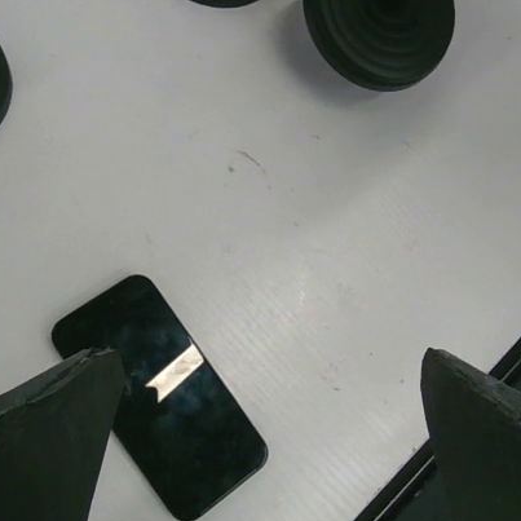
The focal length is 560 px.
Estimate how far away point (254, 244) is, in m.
0.391
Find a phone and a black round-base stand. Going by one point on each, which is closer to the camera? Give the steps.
Phone: pixel (186, 433), depth ≈ 34.9 cm
Black round-base stand: pixel (380, 20), depth ≈ 39.2 cm
Comparison: 34.9 < 39.2
Closer to the camera: phone
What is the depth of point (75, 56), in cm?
39.2
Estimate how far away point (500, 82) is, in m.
0.473
